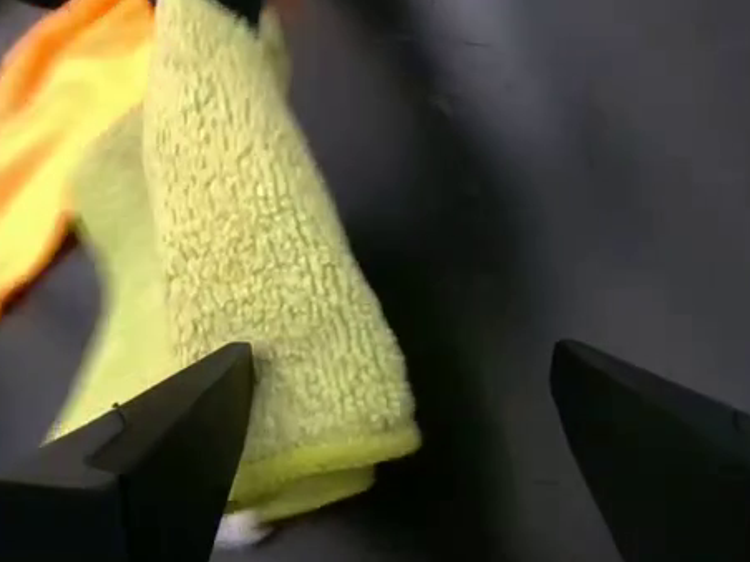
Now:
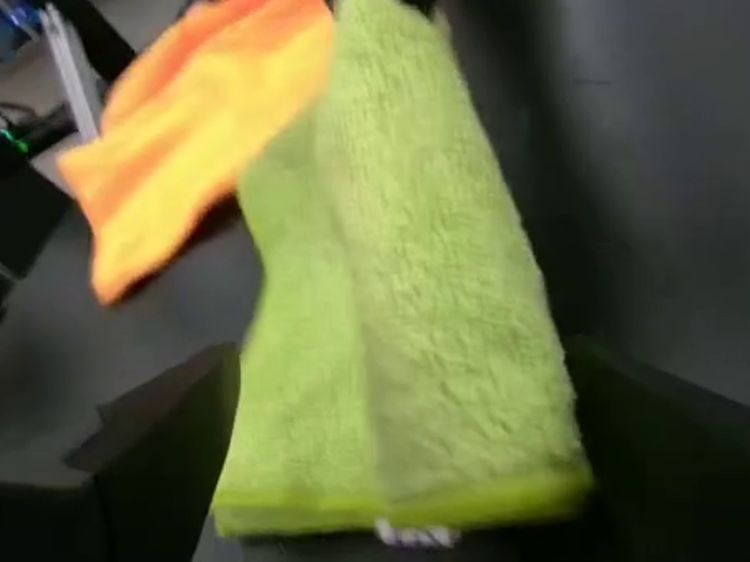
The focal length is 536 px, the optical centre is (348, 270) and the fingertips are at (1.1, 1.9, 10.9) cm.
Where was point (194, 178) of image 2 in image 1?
[62, 188]
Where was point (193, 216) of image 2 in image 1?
[60, 226]
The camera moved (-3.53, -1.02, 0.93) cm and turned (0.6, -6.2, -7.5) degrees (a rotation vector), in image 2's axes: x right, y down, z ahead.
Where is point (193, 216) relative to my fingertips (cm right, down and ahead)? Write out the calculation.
Same point in image 1: (60, 226)
Lens distortion: small
Without the rotation = (60, 226) rotated by (-0.6, 6.2, 7.5) degrees = (138, 202)
Parallax in x = 138 − 193 = -55 px
Pixels from centre = 138 − 348 = -210 px
Depth = (focal length × move right − pixels from centre × move ahead) / parallax = (536 × (-3.53) − (-210) × 0.93) / (-55) = (-1892.08 − (-195.3)) / (-55) = -1696.78 / (-55) = 30.9 cm
Right of the camera = (x − centre x) × depth / focal length = (193 − 348) × 30.9 / 536 = -8.9 cm
Down from the camera = (y − centre y) × depth / focal length = (216 − 270) × 30.9 / 536 = -3.1 cm
Offset = (right, down, depth) − fingertips = (-8.9, -3.1, 30.9) − (1.1, 1.9, 10.9) = (-10.0, -5.0, 20.0) cm
Would the fingertips close on that exact spot? no
